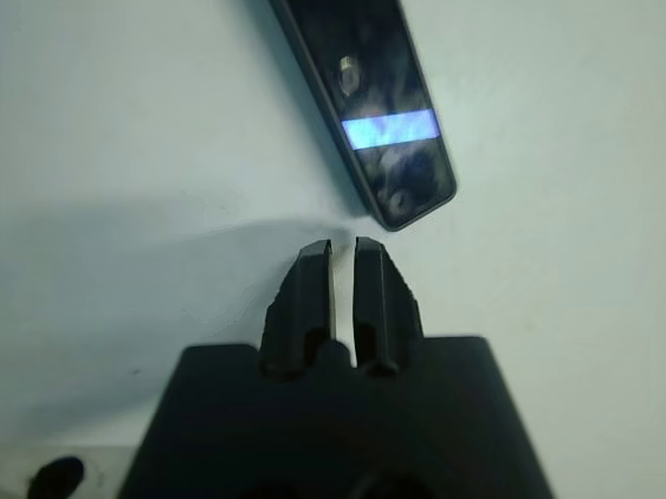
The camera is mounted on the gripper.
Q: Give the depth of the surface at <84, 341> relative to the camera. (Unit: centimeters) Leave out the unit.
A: 10.9
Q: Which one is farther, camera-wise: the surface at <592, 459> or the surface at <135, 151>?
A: surface at <592, 459>
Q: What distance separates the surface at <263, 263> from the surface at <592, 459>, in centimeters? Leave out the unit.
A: 26.1
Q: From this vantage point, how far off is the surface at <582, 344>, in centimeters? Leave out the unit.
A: 17.6
